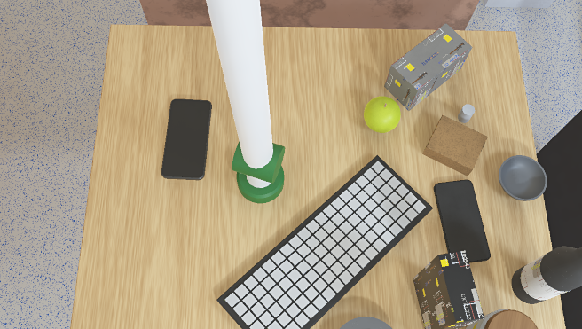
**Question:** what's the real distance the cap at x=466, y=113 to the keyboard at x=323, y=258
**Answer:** Best guess: 35.7 cm.

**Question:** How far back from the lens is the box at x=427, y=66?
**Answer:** Somewhere near 100.3 cm.

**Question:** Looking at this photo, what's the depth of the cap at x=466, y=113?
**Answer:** Roughly 102.1 cm from the viewpoint.

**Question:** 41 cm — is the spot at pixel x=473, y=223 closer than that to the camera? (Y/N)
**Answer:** N

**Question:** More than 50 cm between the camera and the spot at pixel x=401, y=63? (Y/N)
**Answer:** Y

